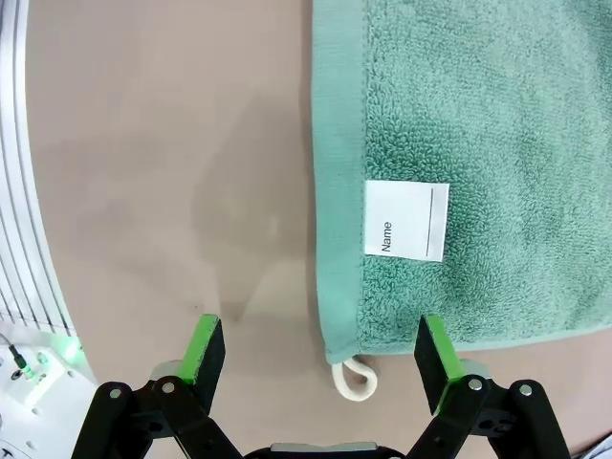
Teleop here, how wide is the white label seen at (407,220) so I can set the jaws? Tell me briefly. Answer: 1.3 inches
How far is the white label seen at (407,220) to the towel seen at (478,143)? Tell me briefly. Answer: Around 1.6 inches.
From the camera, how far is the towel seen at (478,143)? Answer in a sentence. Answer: That's 4.7 inches.
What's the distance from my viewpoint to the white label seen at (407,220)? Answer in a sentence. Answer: Its depth is about 5.2 inches.
